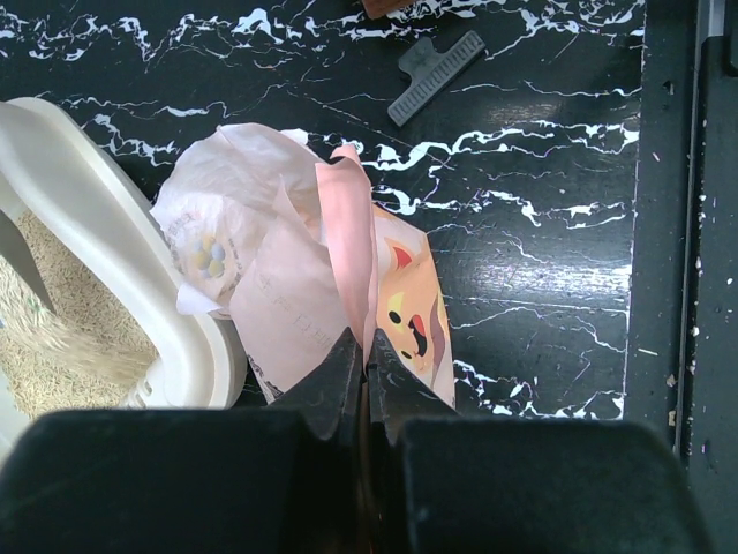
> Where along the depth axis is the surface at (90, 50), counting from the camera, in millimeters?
488 millimetres
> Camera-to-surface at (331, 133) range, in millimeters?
411 millimetres
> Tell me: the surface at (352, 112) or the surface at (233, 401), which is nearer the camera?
The surface at (233, 401)
